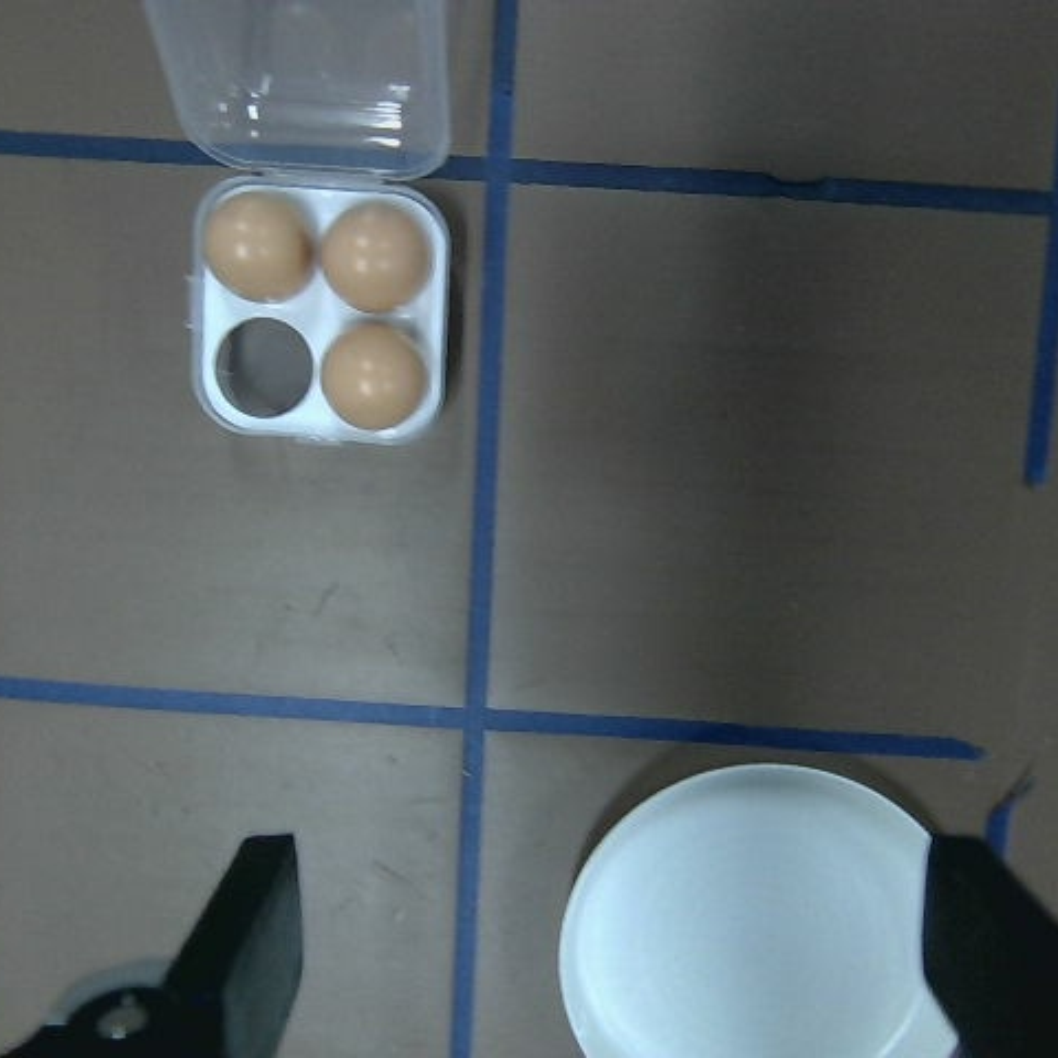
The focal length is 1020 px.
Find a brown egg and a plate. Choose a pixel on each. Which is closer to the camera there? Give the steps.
Brown egg: pixel (373, 247), depth ~ 38.3 cm
Plate: pixel (741, 924), depth ~ 45.9 cm
Comparison: 38.3 < 45.9
Closer: brown egg
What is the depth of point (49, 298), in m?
0.444
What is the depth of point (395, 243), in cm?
38.6
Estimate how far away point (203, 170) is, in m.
0.436
